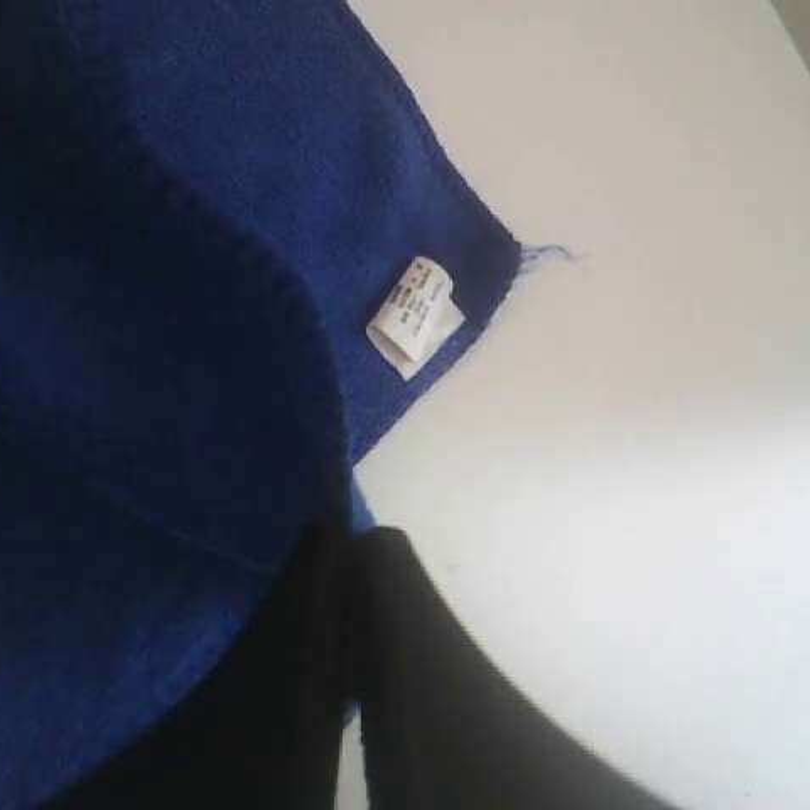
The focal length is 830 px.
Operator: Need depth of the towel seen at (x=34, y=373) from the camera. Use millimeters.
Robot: About 150 millimeters
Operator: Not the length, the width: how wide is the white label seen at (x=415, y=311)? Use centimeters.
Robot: About 1.9 centimeters
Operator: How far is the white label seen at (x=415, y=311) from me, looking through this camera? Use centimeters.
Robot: About 20.0 centimeters
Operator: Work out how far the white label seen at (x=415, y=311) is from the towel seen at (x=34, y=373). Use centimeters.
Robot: About 8.9 centimeters
